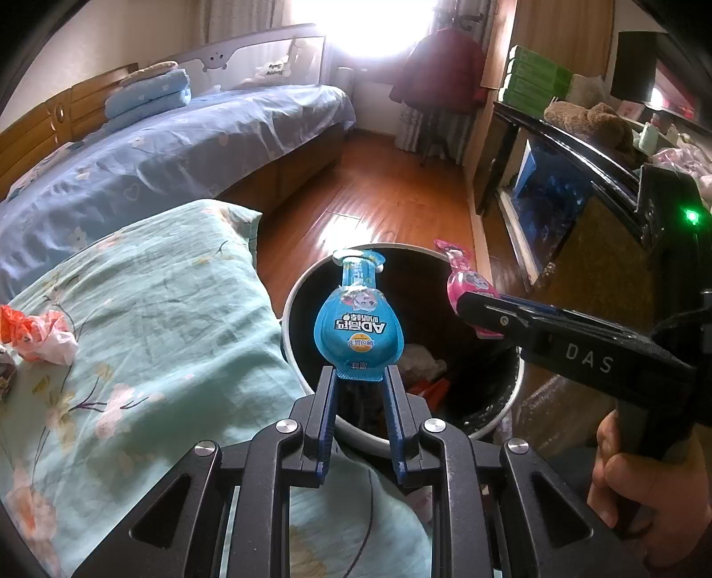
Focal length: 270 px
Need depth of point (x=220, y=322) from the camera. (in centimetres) The estimated depth of point (x=220, y=322) from the camera is 16.5 cm.
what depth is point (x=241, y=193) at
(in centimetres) Looking through the camera, point (x=241, y=193) is about 75.0 cm away.
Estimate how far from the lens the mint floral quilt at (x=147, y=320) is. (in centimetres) The camera is separated from the mint floral quilt at (x=147, y=320) by 15.9 cm.
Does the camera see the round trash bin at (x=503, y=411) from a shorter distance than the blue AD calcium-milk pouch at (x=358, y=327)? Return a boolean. False
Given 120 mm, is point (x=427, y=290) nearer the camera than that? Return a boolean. False
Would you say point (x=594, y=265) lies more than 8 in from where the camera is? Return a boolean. True
